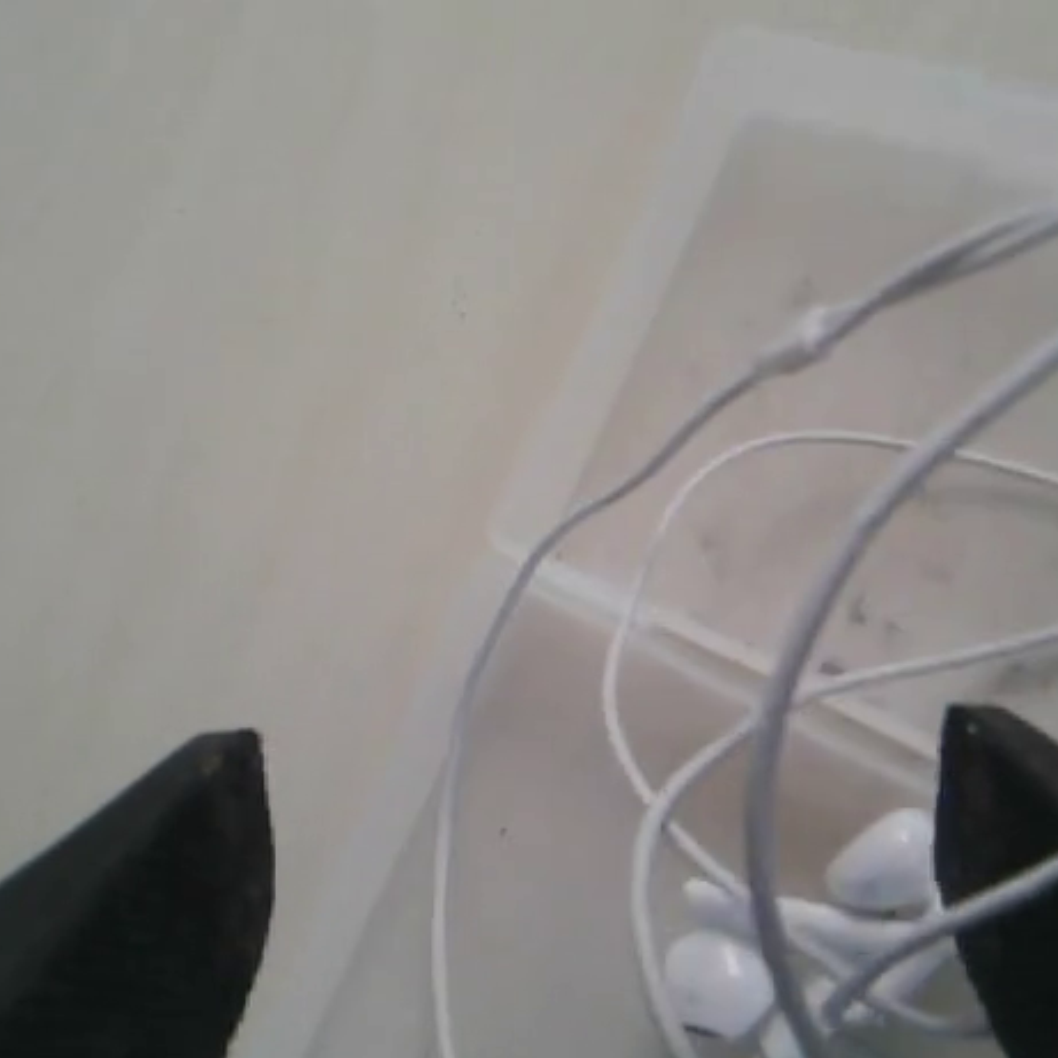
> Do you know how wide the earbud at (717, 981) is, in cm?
Around 1.5 centimeters.
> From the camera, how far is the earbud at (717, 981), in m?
Around 0.163 meters.
